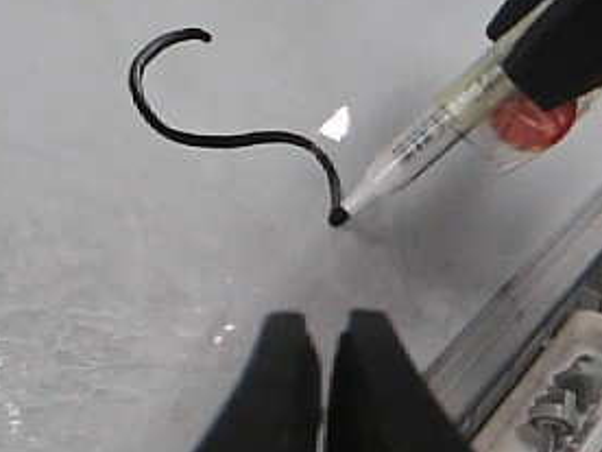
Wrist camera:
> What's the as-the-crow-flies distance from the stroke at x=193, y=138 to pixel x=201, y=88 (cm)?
That's roughly 1.8 centimetres.
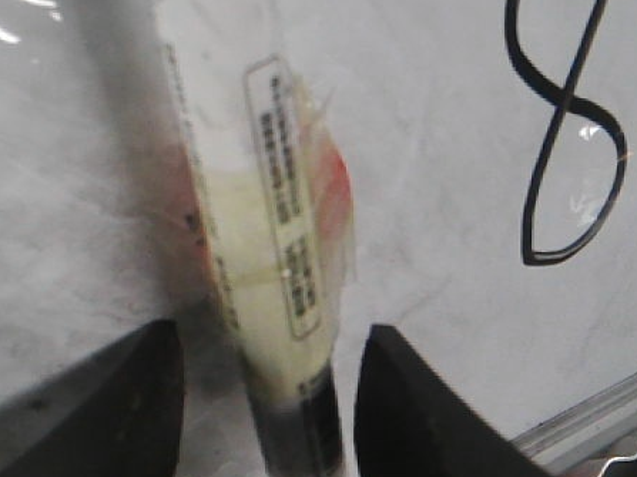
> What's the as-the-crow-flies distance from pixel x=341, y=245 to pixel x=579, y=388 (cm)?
That's roughly 11.9 centimetres.
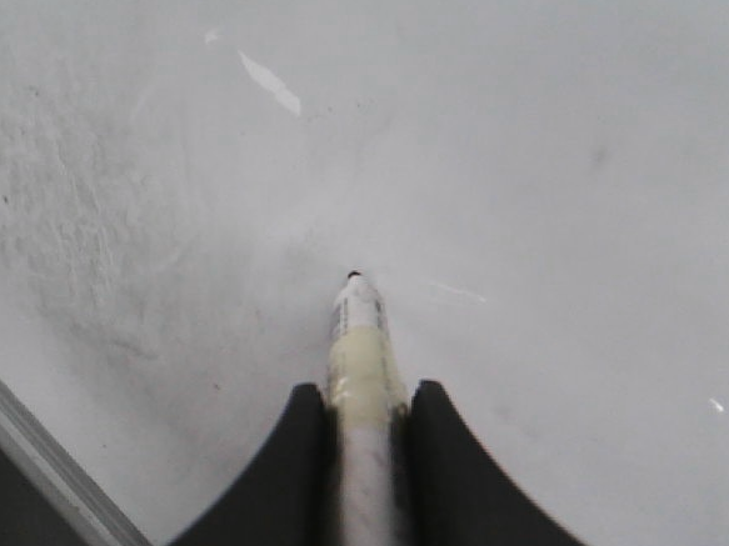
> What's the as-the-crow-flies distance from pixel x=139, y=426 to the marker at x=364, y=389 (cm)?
That's roughly 15.4 centimetres.
